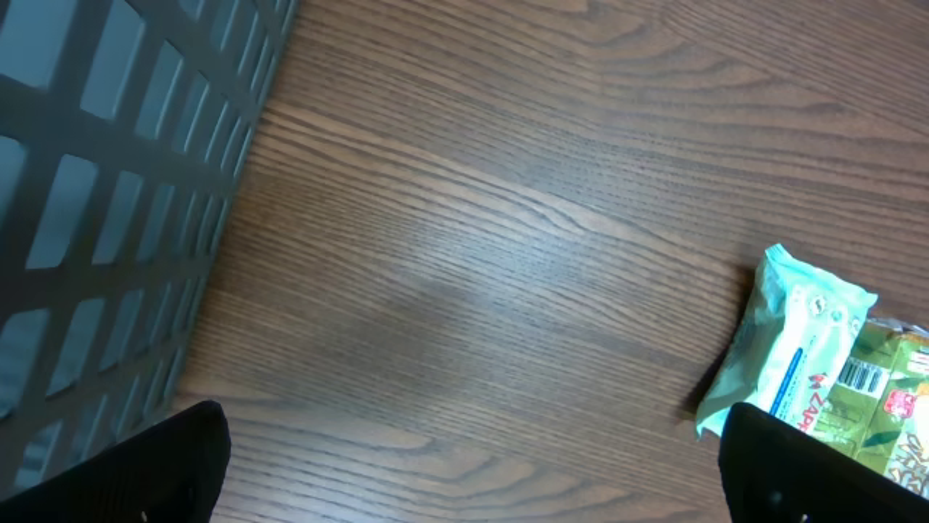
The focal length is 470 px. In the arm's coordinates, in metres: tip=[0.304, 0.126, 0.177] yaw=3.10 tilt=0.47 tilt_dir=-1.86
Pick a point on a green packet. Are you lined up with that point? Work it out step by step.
Green packet: pixel (807, 307)
Where the gripper would land: (426, 319)
Error right in the image: about 0.222 m
Error up in the image: about 0.009 m
Image right, in the arm's axes = (cos(yaw), sin(yaw)) = (cos(3.10), sin(3.10)) = (-0.999, 0.042)
Image up, in the arm's axes = (-sin(yaw), cos(yaw)) = (-0.042, -0.999)
Move = error right * image right + error up * image up = 0.222 * (-0.999, 0.042) + 0.009 * (-0.042, -0.999) = (-0.222, 0.000) m
New position = tip + move = (0.304, 0.126) + (-0.222, 0.000) = (0.082, 0.126) m
Distance to move = sqrt((-0.222)^2 + 0.000^2) = 0.222 m
Lined up (within 0.02 m)? 0.222 >= 0.02, so no
